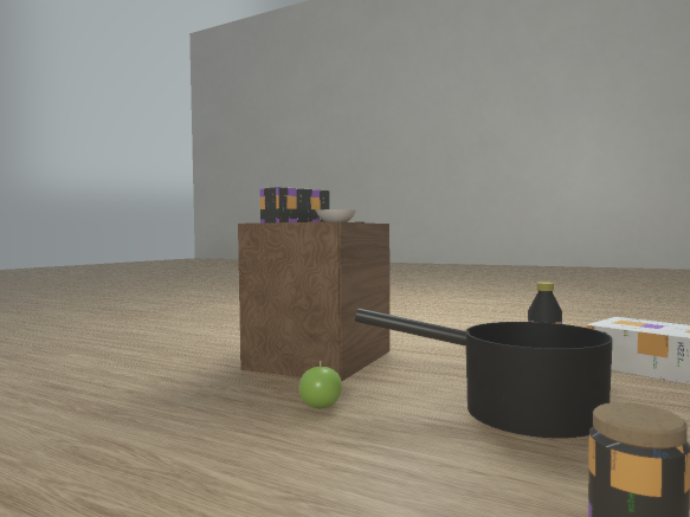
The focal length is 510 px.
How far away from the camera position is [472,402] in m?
0.717

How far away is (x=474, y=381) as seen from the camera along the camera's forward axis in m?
0.710

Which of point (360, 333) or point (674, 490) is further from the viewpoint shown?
point (360, 333)

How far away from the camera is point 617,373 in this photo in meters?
0.924

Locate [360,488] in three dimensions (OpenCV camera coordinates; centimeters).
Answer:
(1.6, 23.6, 52.4)

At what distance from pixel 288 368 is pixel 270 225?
26.7 centimetres

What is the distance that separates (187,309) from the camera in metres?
1.814

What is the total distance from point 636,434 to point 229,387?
65.5 cm

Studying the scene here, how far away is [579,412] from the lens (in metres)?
0.637

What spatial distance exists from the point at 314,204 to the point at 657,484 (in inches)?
30.55

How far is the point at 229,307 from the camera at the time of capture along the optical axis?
1.860 m

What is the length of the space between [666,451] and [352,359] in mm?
605

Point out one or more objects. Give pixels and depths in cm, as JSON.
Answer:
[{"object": "box", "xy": [292, 205], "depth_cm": 100.1}, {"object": "jar", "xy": [638, 475], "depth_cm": 38.7}, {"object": "pot", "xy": [524, 374], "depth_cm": 64.3}]

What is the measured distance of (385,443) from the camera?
0.635m

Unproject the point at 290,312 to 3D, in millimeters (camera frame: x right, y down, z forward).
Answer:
(-100, 100, 937)

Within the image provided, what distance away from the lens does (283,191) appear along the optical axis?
0.985 m
